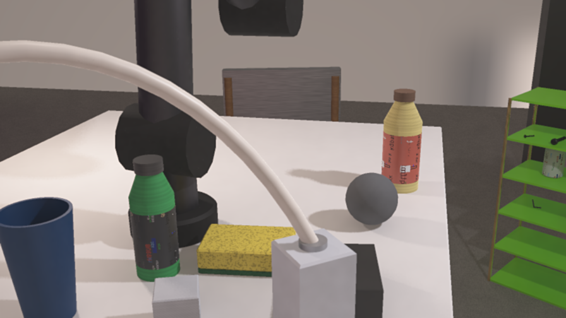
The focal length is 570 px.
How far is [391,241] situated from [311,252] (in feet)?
0.87

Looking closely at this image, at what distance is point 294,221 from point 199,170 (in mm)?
253

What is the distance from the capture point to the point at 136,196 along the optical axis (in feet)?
1.93

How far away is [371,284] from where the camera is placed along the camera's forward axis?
53.6cm

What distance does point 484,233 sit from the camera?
2654 millimetres

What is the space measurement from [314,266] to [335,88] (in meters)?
1.63

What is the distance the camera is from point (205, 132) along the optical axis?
0.69 m

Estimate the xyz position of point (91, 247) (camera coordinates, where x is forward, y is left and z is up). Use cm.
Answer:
(69.0, 22.9, -10.7)

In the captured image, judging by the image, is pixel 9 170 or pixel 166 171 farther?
pixel 9 170

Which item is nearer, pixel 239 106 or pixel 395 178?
pixel 395 178

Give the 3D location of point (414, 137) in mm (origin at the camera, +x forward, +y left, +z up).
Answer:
(808, -185, 30)

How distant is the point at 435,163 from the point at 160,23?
528 millimetres

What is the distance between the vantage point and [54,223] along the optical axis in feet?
1.66

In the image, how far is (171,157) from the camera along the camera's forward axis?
2.133 ft

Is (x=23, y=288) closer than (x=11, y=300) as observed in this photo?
Yes

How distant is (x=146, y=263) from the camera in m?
0.61

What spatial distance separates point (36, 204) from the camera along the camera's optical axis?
0.55 meters
